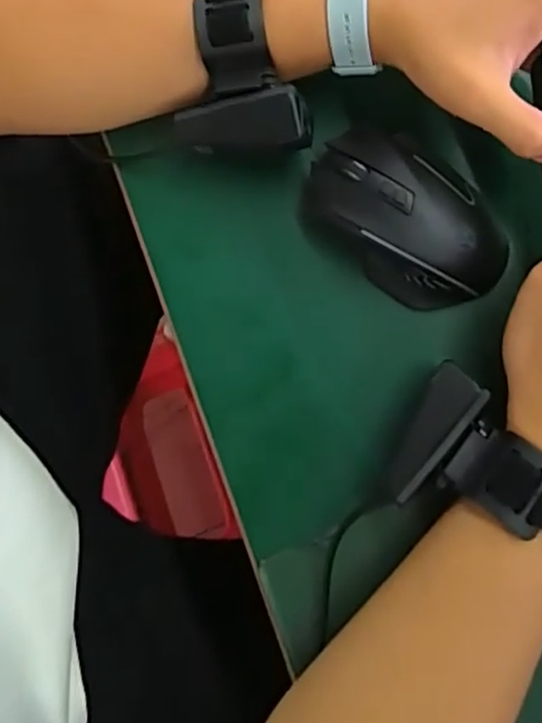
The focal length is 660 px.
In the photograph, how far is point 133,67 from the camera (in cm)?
32.9

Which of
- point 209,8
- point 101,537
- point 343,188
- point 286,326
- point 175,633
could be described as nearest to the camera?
point 209,8

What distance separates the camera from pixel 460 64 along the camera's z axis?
26.9cm

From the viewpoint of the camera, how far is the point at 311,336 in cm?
37.5

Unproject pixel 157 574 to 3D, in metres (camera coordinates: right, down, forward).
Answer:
(-0.081, 0.152, 0.573)

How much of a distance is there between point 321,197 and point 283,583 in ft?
0.650

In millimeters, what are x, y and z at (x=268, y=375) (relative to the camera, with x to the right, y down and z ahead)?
(1, 3, 380)

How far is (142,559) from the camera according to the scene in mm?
582

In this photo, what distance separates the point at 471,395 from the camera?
32.2 cm

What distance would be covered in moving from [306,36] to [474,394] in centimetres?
19.7

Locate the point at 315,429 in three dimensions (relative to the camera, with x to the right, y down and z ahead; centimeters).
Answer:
(2.6, 3.2, 37.4)

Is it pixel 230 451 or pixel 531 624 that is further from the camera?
pixel 230 451

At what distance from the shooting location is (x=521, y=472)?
29.6 centimetres

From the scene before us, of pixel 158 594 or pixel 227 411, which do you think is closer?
pixel 227 411

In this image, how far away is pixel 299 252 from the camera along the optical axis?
0.370m

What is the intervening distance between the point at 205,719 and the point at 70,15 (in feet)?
1.410

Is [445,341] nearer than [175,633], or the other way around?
[445,341]

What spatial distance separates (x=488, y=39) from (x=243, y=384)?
8.77 inches

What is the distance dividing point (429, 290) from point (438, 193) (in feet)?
0.176

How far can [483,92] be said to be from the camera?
271 millimetres

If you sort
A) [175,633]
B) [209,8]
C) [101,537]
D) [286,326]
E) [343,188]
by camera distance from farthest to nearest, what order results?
1. [101,537]
2. [175,633]
3. [286,326]
4. [343,188]
5. [209,8]

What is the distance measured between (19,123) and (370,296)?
21.3 cm

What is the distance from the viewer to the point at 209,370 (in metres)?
0.384
